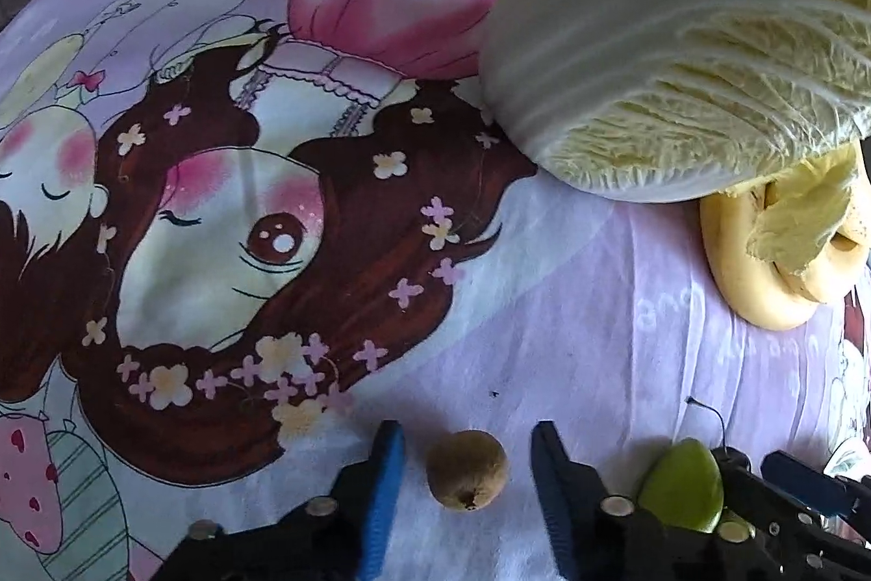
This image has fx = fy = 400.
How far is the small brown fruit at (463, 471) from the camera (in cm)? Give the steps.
Physical size ≈ 2.6 cm
Edges: (426, 481), (508, 460)
Apparent size = √((508 - 426)² + (481 - 460)²) = 85 px
Distance from the camera = focal length × physical size / apparent size = 400 × 2.6 / 85 = 12.2 cm
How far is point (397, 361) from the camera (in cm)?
13.0
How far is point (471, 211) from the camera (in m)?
0.147
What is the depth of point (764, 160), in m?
0.085
